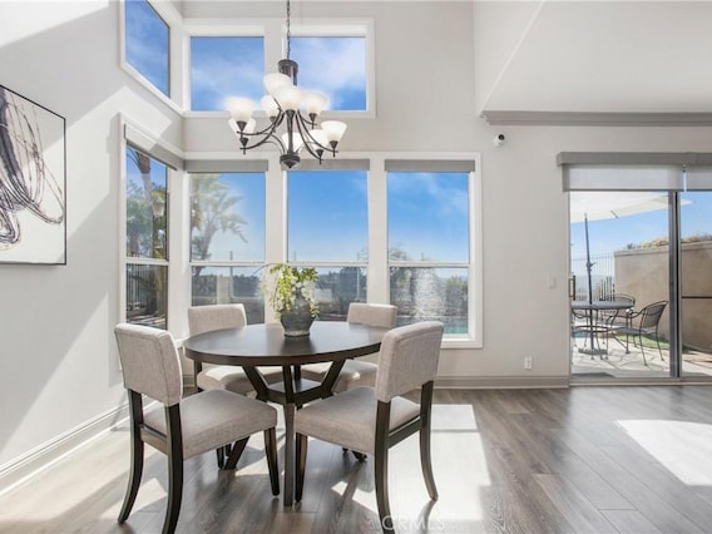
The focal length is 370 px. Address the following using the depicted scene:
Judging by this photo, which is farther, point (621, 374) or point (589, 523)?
point (621, 374)

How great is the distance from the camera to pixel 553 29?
2.31 metres

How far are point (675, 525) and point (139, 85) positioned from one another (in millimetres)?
4488

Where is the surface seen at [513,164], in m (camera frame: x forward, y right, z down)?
(3.65, 1.60, -1.04)

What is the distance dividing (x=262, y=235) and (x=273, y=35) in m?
2.05

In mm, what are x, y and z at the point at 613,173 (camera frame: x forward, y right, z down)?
(3589, 2601, -942)

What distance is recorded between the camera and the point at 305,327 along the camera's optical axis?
7.06 ft

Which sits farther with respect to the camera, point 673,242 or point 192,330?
point 673,242

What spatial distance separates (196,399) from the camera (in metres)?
1.94

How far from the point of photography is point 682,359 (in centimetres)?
364

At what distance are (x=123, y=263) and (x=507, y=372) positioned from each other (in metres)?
3.55

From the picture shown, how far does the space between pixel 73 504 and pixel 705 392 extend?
4.99m

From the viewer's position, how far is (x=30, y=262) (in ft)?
6.95

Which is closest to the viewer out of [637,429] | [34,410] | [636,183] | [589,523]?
[589,523]

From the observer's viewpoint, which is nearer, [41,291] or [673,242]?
[41,291]

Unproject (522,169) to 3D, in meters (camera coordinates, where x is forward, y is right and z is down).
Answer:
(3.65, 1.69, -0.99)

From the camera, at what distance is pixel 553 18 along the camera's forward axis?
7.24ft

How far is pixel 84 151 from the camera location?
2543 millimetres

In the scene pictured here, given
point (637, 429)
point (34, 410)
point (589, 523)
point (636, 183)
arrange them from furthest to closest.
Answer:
1. point (636, 183)
2. point (637, 429)
3. point (34, 410)
4. point (589, 523)

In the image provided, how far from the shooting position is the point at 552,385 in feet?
11.8

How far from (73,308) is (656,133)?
17.3ft

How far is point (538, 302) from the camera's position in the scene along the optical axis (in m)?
3.63

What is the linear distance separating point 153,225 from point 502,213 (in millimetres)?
3345
